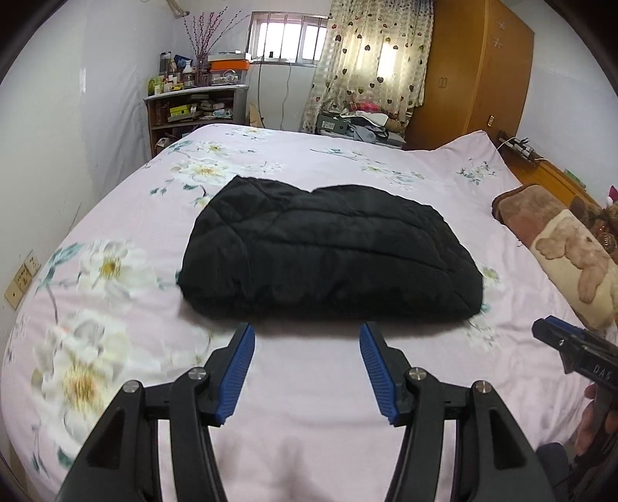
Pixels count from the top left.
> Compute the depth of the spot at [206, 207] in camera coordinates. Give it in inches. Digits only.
14.5
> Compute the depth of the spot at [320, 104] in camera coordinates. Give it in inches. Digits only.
60.9
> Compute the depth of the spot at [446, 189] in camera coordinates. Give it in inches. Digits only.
32.5
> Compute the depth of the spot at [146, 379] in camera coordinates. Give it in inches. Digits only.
8.1
